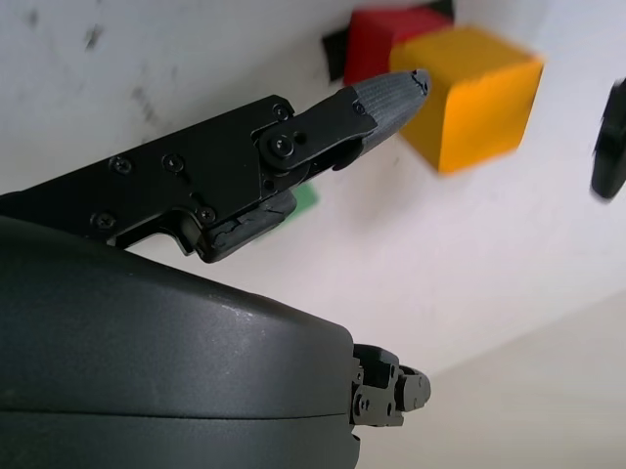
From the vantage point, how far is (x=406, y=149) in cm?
29.0

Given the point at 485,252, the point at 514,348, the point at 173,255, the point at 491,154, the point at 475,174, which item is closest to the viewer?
the point at 491,154

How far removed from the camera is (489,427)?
0.783 meters

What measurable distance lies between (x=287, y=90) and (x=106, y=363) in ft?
0.667

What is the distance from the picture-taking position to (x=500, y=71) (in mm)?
152

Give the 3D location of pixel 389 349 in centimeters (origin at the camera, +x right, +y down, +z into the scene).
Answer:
(9.3, 15.5, 52.4)

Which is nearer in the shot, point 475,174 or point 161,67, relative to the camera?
point 161,67

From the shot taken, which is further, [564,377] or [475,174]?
[564,377]

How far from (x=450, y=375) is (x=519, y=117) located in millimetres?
609

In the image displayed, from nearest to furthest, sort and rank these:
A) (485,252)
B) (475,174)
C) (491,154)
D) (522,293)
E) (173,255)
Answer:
(491,154) < (173,255) < (475,174) < (485,252) < (522,293)

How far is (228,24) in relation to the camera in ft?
0.632

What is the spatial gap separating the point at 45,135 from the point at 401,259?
30.2 cm

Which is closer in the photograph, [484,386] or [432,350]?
[432,350]

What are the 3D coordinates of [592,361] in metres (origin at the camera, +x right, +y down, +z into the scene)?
(0.573, 0.266, 0.806)

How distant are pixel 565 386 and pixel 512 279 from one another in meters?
0.466

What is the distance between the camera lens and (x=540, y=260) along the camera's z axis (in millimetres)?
490

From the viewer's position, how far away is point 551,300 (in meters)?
0.598

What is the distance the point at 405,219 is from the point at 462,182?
0.059 m

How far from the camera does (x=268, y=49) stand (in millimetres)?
207

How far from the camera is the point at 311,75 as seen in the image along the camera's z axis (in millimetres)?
226

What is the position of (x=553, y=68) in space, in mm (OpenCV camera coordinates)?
(173, -124, 284)

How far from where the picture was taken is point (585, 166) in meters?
0.382

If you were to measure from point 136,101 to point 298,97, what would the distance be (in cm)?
9.0
